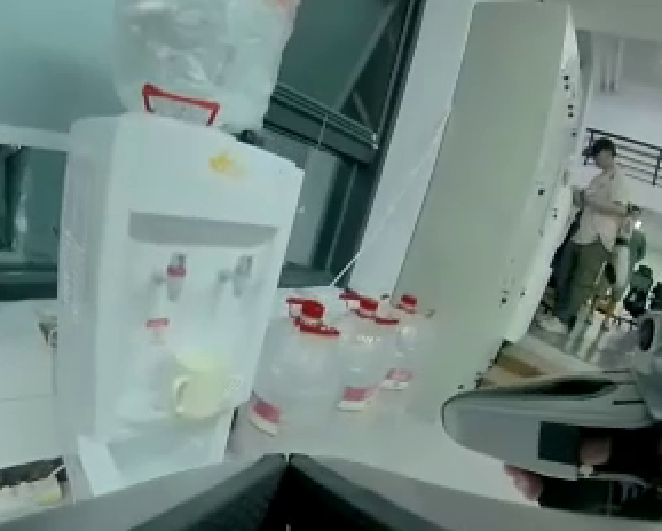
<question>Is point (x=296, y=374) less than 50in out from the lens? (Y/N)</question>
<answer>Y</answer>
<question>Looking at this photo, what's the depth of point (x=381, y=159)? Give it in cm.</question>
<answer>approximately 161.9cm</answer>
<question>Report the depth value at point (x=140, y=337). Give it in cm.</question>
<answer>approximately 43.7cm</answer>
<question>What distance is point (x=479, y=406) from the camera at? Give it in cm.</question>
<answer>approximately 16.0cm</answer>
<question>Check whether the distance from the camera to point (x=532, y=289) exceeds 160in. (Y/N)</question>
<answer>N</answer>
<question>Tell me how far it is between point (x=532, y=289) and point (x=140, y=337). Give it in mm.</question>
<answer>approximately 2277mm</answer>
